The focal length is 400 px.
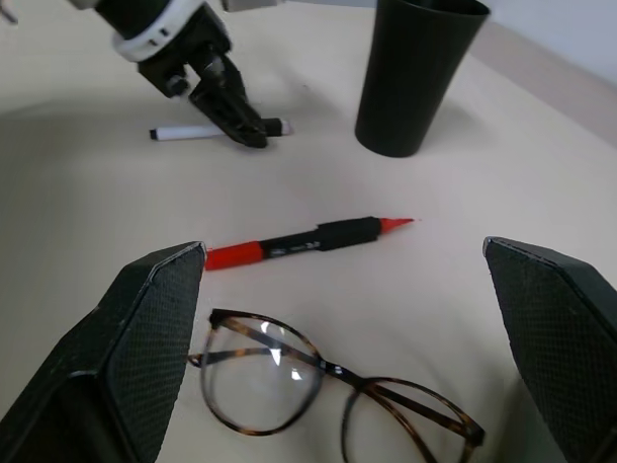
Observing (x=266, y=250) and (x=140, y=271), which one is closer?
(x=140, y=271)

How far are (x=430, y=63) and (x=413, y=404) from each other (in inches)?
8.54

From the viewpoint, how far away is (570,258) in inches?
3.03

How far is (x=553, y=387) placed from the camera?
0.073 meters

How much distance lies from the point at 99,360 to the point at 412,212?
0.245 m

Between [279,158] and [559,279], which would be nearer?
[559,279]

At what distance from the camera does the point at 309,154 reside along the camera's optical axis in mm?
310

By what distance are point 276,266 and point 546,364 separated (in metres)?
0.162

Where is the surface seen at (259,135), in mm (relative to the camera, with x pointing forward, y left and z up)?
(291, 36, 70)

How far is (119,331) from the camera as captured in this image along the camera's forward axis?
0.060 meters

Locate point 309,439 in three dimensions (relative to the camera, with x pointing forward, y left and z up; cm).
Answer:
(16.1, 0.0, -8.4)

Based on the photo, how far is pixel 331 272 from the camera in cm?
22.8

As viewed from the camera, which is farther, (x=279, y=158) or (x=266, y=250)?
(x=279, y=158)

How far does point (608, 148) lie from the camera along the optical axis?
397 millimetres

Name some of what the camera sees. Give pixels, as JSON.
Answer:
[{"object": "glasses", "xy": [342, 373]}]

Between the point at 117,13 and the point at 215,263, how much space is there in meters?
0.148

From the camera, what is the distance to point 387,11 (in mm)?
252

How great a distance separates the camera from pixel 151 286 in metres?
0.070
